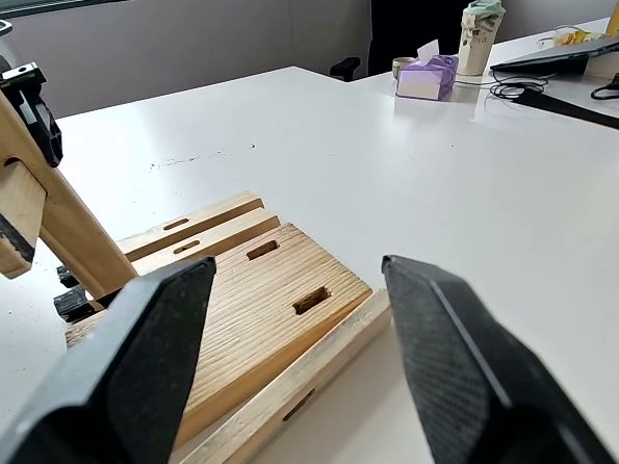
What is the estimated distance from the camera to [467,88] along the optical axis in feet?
2.32

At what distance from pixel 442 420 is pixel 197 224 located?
1.019 ft

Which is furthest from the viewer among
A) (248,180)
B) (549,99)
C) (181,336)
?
(549,99)

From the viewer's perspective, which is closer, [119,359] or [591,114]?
[119,359]

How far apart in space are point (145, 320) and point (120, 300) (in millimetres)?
10

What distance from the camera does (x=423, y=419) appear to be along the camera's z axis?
2.90 inches

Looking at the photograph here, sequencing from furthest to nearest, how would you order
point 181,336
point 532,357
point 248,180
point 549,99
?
1. point 549,99
2. point 248,180
3. point 181,336
4. point 532,357

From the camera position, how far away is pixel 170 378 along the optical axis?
71 millimetres

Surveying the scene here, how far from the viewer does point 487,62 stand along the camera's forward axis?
0.83 meters

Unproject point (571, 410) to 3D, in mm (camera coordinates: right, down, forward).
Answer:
(39, 26, 45)

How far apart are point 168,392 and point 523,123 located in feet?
2.16

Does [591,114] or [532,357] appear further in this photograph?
[591,114]

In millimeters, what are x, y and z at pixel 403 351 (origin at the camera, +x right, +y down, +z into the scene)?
(26, 33, 87)

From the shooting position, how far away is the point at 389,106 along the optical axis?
66.7cm

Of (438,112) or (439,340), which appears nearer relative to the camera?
(439,340)

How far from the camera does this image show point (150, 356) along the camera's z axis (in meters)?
0.06

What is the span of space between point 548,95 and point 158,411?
825 millimetres

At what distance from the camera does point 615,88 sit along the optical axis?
0.64 meters

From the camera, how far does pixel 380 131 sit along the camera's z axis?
57.4 centimetres

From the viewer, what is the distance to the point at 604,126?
51.6cm

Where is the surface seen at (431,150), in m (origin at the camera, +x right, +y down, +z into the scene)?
(0.189, -0.127, 0.497)

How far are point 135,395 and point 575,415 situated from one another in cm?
7.3
